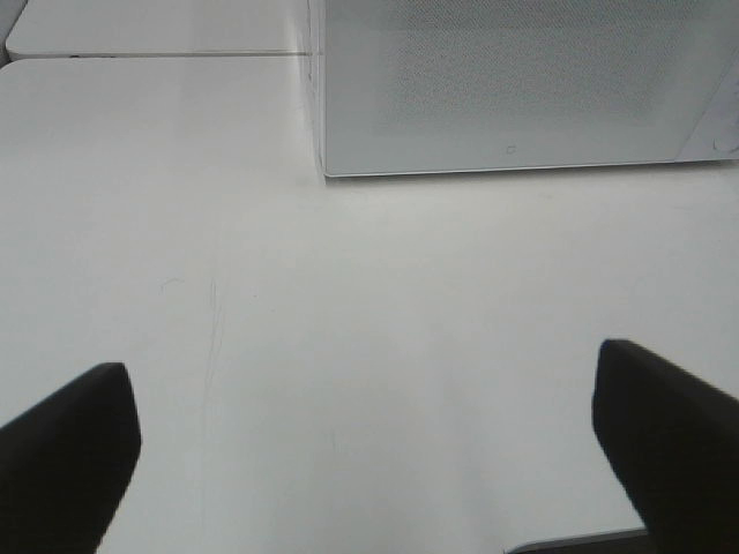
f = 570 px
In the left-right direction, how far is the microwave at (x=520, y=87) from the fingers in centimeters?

13.3 centimeters right, roughly.

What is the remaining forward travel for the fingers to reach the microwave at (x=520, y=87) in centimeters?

That'd be 39.2 centimeters.

